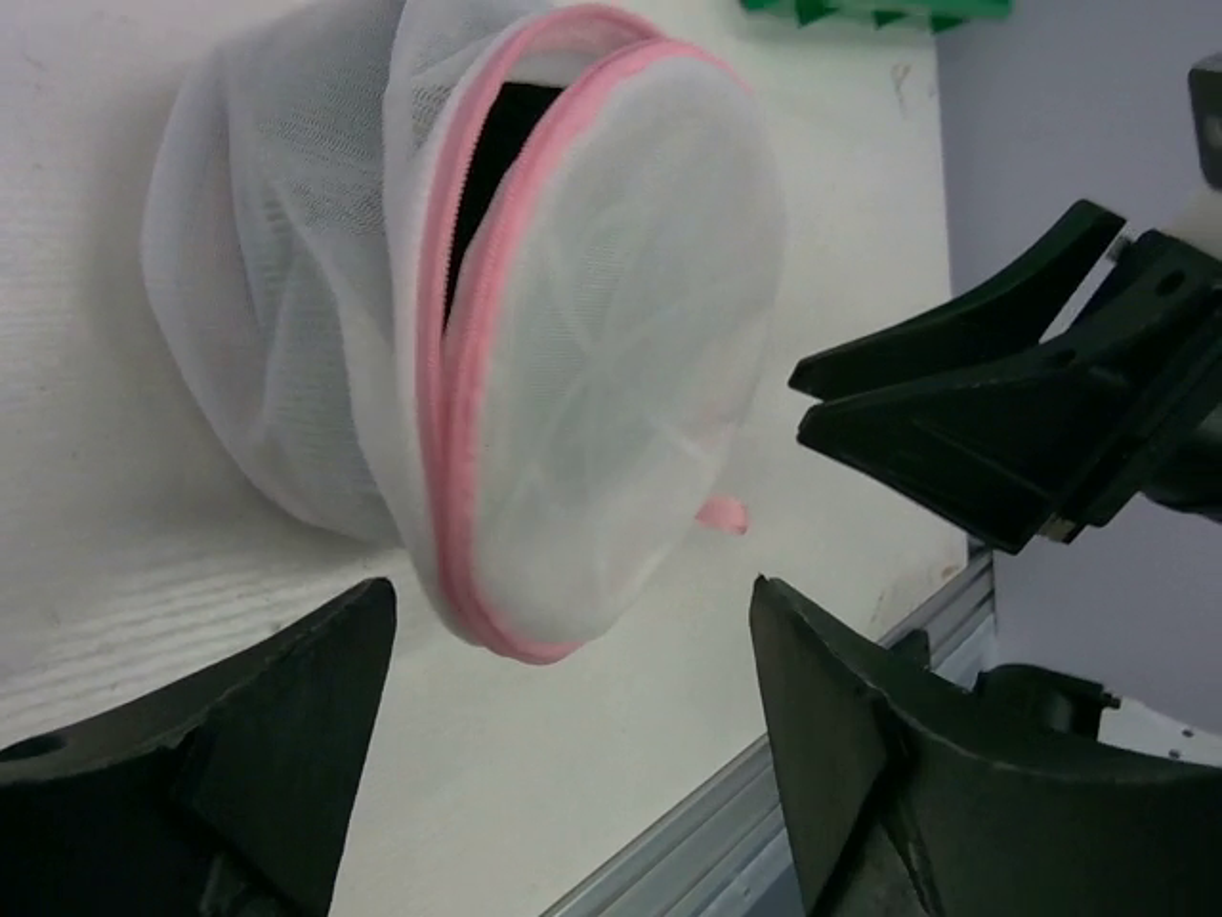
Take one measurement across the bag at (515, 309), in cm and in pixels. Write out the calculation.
Real size ~ 19.7 cm
Opposite edges: (167, 135), (741, 422)
Size in pixels = sqrt((741 - 167)**2 + (422 - 135)**2) = 642 px
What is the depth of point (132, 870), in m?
0.065
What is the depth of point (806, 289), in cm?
50.0
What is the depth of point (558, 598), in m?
0.189
